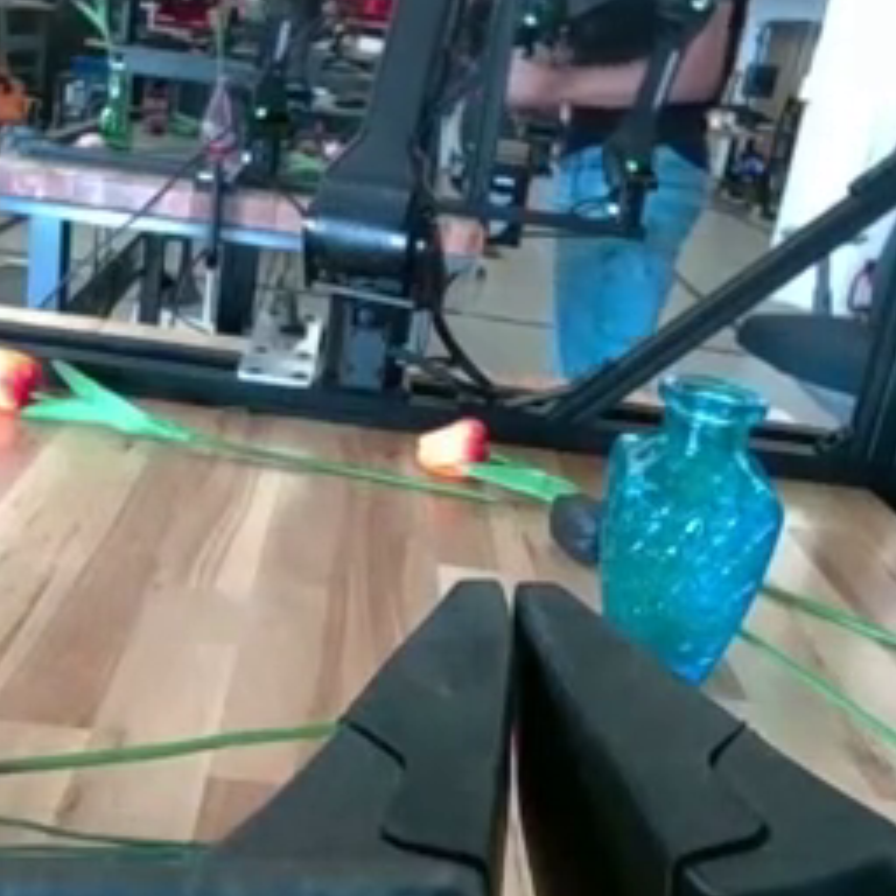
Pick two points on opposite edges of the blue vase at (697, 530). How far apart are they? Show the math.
True size ≈ 7.0 cm
Endpoints: (602, 520), (776, 539)
Size in the image = √((776 - 602)² + (539 - 520)²) = 175 px
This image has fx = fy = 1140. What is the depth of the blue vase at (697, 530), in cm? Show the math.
Distance from the camera = focal length · true size / size in the image = 1140 · 7.0 / 175 = 45.6 cm
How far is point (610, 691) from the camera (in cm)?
8.1
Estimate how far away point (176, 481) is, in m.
0.638
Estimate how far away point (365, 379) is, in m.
0.766
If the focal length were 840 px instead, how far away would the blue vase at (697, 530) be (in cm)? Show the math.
Distance from the camera = focal length · true size / size in the image = 840 · 7.0 / 175 = 33.6 cm
